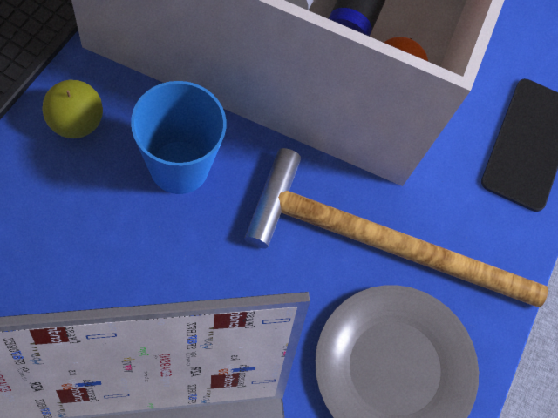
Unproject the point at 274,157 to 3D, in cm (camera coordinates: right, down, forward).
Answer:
(-0.5, -5.8, 86.0)

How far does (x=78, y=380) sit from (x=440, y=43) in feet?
1.913

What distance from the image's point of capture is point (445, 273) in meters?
0.824

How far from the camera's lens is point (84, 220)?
809 millimetres

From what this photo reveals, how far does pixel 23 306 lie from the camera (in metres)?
0.770

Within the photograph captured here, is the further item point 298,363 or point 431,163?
point 431,163

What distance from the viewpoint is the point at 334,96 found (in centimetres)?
75.7

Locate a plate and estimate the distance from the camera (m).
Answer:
(396, 357), 0.793 m

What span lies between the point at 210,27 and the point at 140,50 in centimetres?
12.8

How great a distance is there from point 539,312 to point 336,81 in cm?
113.0

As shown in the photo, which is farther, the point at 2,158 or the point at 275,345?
the point at 2,158

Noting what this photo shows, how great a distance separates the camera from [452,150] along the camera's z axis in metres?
0.890

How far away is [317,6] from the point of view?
0.834 meters

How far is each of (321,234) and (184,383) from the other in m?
0.236

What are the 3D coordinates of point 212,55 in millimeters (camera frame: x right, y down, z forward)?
(-68, -157, 781)

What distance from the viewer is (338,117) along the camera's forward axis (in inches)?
31.06

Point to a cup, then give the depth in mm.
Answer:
(179, 133), 835 mm

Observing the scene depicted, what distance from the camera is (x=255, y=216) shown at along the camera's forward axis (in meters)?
0.810

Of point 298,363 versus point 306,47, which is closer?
point 306,47
